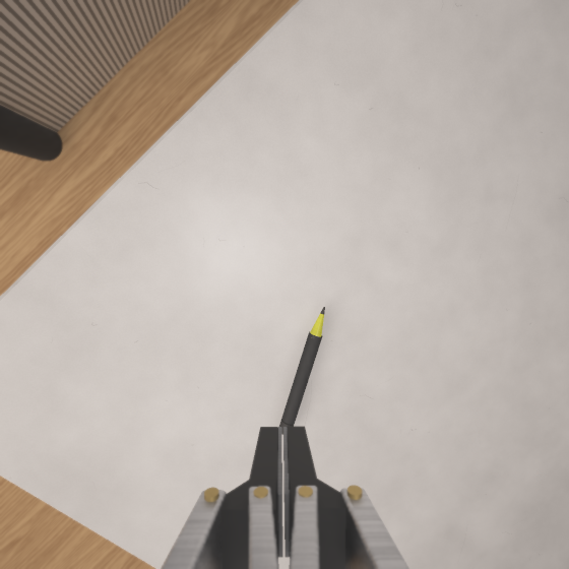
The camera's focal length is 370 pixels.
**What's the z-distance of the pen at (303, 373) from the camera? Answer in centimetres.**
25.0

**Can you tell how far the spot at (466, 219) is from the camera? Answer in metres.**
0.262

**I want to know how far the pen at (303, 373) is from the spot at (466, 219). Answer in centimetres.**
15.6

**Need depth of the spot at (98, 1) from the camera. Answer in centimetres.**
69.1

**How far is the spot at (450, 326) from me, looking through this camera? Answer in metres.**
0.277

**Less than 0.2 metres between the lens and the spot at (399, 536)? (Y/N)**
N

